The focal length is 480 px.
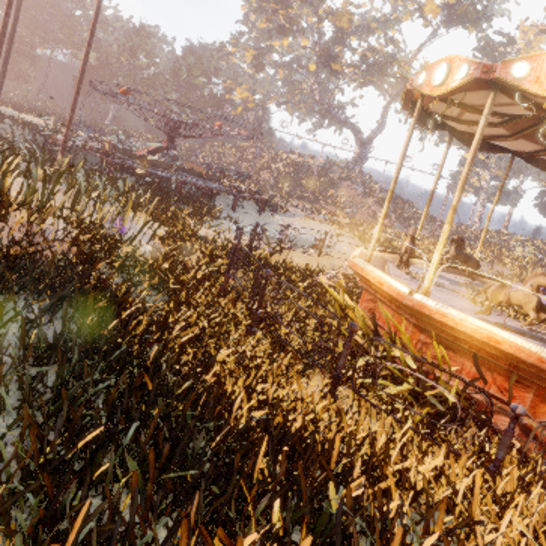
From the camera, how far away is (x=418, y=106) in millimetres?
8780

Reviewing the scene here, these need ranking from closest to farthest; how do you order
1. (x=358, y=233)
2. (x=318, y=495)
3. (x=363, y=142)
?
(x=318, y=495) → (x=358, y=233) → (x=363, y=142)

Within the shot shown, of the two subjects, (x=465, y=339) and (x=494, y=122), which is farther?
(x=494, y=122)

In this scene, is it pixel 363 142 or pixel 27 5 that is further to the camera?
pixel 27 5

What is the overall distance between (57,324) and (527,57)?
22.3 feet

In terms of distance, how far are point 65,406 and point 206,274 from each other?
25.2ft

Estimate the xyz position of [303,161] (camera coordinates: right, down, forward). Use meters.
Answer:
(3.23, -12.45, 52.00)

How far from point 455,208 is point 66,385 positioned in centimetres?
599

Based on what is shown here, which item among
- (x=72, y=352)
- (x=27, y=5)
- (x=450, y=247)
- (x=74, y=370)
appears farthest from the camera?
(x=27, y=5)

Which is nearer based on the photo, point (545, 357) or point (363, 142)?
point (545, 357)

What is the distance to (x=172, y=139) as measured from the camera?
85.5 ft

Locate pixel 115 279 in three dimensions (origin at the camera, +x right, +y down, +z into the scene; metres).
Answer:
(-2.28, 0.05, 6.86)

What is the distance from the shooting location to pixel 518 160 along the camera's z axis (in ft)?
262

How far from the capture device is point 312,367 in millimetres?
8257

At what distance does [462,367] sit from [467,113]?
16.4ft

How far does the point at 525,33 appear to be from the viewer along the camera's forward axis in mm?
70987

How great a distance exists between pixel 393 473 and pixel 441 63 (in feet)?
20.6

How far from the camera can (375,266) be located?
9.42 m

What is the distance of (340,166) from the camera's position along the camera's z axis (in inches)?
2272

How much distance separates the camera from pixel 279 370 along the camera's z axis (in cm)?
742

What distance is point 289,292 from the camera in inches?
466

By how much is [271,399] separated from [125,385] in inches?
114

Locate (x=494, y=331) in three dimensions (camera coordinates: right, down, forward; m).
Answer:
(2.93, 0.73, 6.78)
